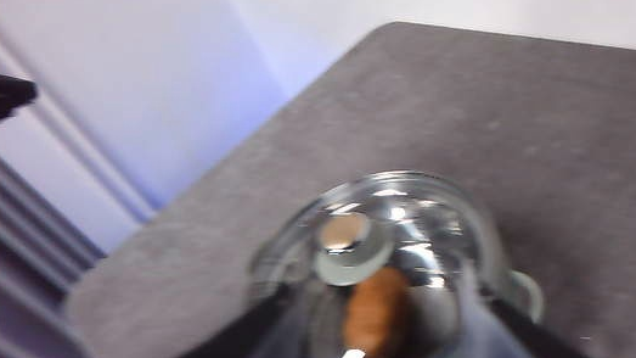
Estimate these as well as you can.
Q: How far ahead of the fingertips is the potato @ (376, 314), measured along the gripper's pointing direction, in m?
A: 0.305 m.
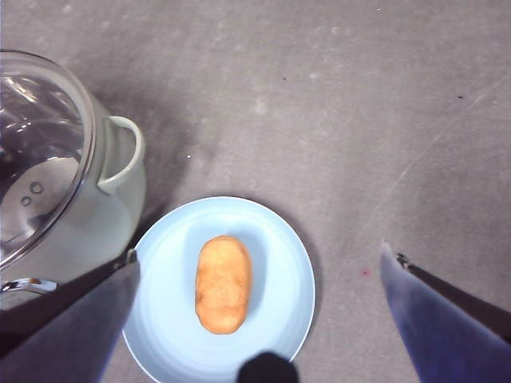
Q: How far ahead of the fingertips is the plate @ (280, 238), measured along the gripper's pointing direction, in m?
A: 0.235 m.
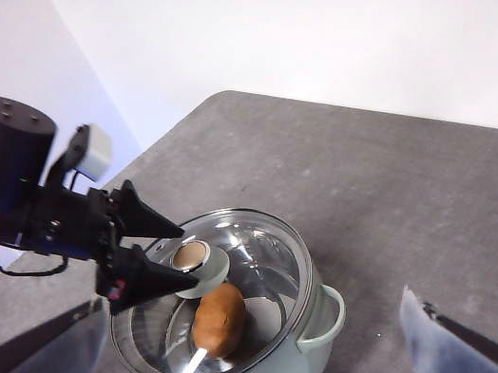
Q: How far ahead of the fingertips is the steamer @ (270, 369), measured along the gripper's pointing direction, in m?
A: 0.228 m.
